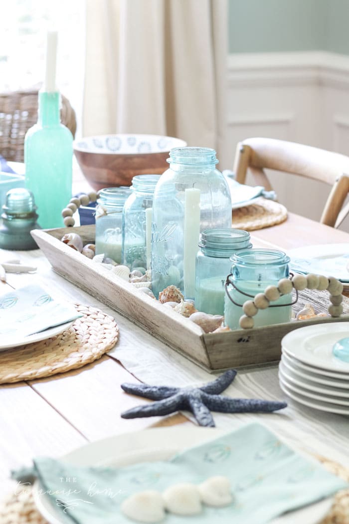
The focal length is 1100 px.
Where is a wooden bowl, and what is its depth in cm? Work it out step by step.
Pixel: (122, 157)
Endpoints: (78, 164), (186, 144)
Span in the image = sqrt((186 - 78)^2 + (164 - 144)^2) = 110 px
Physical span ≈ 23.0 cm
Depth = focal length * physical span / span in the image = 1100 * 23.0 / 110 = 230.0 cm
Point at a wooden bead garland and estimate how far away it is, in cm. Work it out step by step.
Pixel: (287, 289)
Endpoints: (242, 307), (341, 284)
Span in the image = sqrt((341 - 242)^2 + (307 - 284)^2) = 102 px
Physical span ≈ 13.7 cm
Depth = focal length * physical span / span in the image = 1100 * 13.7 / 102 = 147.7 cm
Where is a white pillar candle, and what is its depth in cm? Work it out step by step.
Pixel: (190, 240)
Endpoints: (188, 297), (192, 188)
Span in the image = sqrt((192 - 188)^2 + (297 - 188)^2) = 109 px
Physical span ≈ 16.4 cm
Depth = focal length * physical span / span in the image = 1100 * 16.4 / 109 = 165.5 cm
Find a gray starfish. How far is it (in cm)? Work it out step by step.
Pixel: (196, 400)
Endpoints: (122, 388), (285, 402)
Span in the image = sqrt((285 - 122)^2 + (402 - 388)^2) = 164 px
Physical span ≈ 20.6 cm
Depth = focal length * physical span / span in the image = 1100 * 20.6 / 164 = 138.2 cm
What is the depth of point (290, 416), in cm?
138.3
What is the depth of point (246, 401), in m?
1.385
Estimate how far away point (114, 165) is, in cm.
227.5
